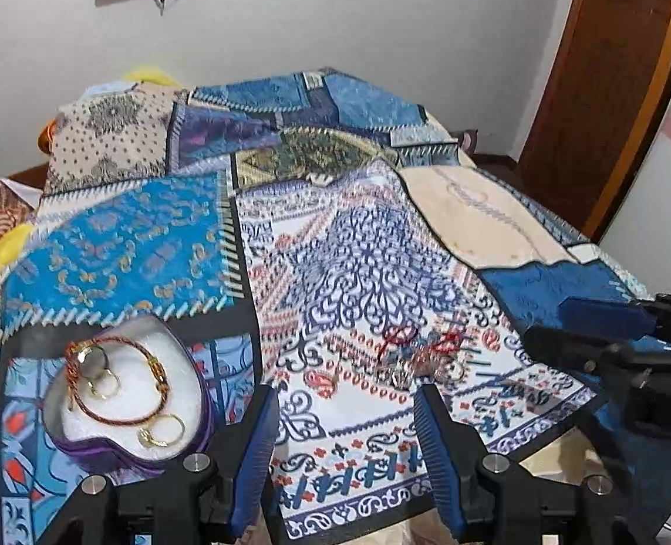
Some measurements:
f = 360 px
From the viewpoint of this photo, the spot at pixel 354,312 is 0.204 metres away.
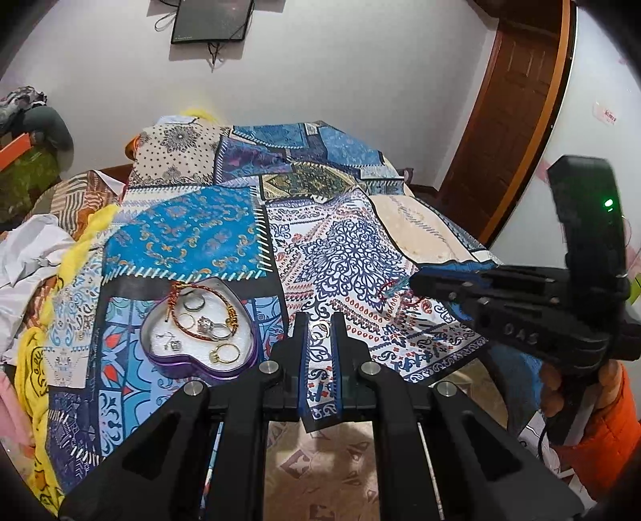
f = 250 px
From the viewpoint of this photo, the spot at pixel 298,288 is 0.247 metres away.
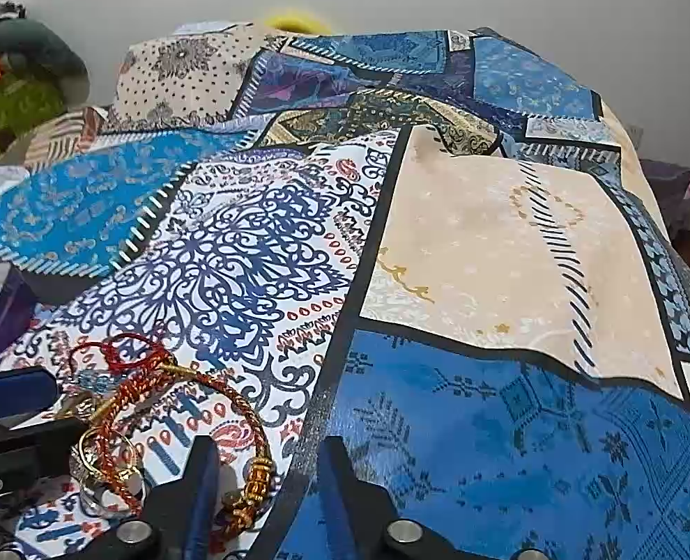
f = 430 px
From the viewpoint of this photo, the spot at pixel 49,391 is 0.131 metres away.
